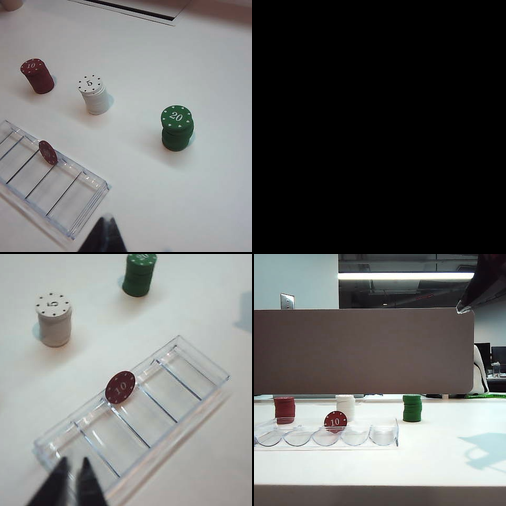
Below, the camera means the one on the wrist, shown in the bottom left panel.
[INFO] the dark red chip @ <121, 387> fingertip range: 21.5 cm.
